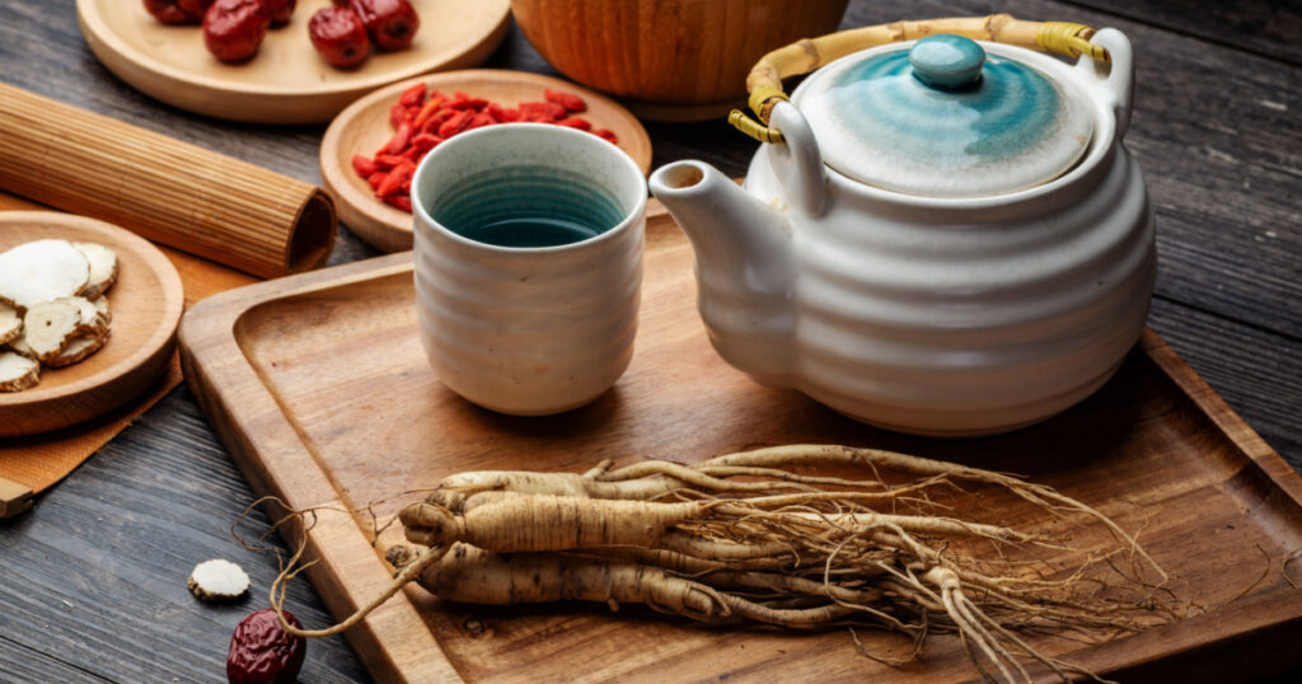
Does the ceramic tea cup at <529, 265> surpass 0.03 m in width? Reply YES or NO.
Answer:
YES
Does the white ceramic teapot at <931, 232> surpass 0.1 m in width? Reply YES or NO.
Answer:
YES
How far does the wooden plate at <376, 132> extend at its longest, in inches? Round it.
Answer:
~5 in
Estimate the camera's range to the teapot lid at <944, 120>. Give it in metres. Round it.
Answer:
~0.61 m
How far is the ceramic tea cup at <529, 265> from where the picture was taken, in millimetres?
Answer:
~615 mm
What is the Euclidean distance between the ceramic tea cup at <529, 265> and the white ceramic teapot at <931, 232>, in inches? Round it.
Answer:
~5 in
